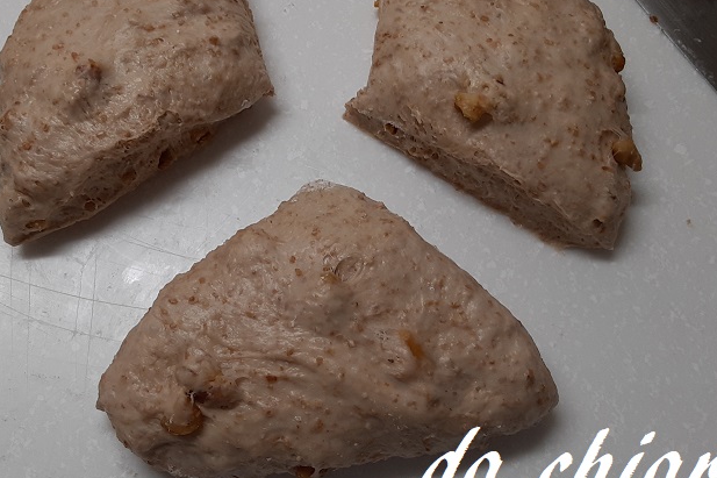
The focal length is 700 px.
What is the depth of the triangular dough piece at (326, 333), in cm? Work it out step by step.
Edge pixels: (99, 382), (557, 385)
Real size: about 16.1 cm
Size in the image = sqrt((557 - 99)^2 + (385 - 382)^2) = 458 px
Distance from the camera = focal length * real size / size in the image = 700 * 16.1 / 458 = 24.6 cm
